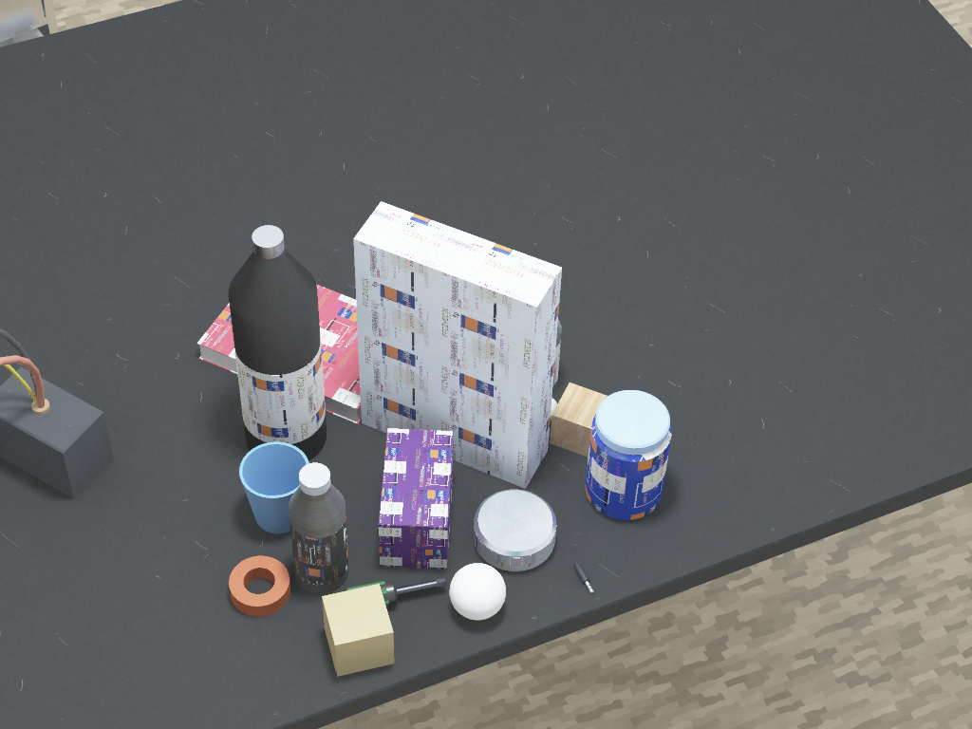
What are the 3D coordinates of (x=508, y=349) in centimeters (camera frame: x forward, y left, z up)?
(187.7, -2.2, 1.4)

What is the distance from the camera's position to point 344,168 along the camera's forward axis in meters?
2.340

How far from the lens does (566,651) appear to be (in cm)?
286.7

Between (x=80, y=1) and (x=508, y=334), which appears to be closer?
(x=508, y=334)

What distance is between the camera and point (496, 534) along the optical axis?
195.2cm

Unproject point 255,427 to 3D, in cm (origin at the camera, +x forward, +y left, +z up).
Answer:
(200.6, 24.2, -6.6)

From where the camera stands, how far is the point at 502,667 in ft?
9.340

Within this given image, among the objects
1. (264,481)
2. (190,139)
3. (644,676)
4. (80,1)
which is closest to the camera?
(264,481)

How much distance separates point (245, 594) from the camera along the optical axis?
1.918m

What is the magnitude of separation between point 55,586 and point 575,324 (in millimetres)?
652

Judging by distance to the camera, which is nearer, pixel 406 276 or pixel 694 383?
pixel 406 276

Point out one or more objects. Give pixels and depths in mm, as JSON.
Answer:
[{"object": "bottle", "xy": [318, 532], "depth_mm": 1860}]

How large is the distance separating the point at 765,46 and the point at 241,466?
38.62 inches

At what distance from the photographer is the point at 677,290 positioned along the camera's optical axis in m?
2.222

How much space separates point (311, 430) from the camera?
6.618 ft

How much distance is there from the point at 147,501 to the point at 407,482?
0.287 meters

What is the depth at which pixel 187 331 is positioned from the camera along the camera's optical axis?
2165 mm

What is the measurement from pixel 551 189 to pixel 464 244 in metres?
0.485
